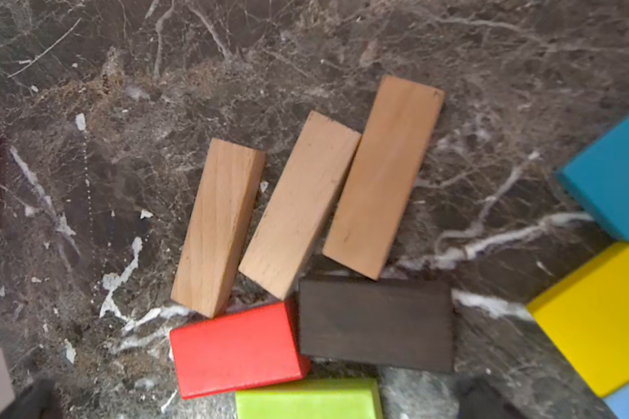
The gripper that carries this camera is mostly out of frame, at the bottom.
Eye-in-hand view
Q1. What's the remaining forward stroke to the red block near <236, 351>?
A1. 7.5 cm

Q2. side-to-side offset of the dark brown block near <366, 321> from fingertips
A2. right 4.3 cm

Q3. If the gripper moves 3 cm in the direction it points, is it still short of the dark brown block near <366, 321>, or not?
A3. yes

Q4. Can you confirm the jaws are lined up with the red block near <236, 351> to within 4 cm?
A4. no

